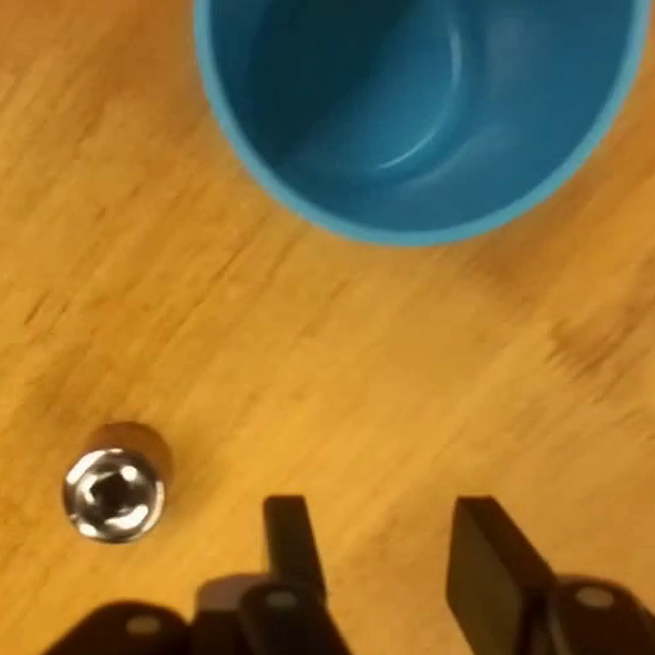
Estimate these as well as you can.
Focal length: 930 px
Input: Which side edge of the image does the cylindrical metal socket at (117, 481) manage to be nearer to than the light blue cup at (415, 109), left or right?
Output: left
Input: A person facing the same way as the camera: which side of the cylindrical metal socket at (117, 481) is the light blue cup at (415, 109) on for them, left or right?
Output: right
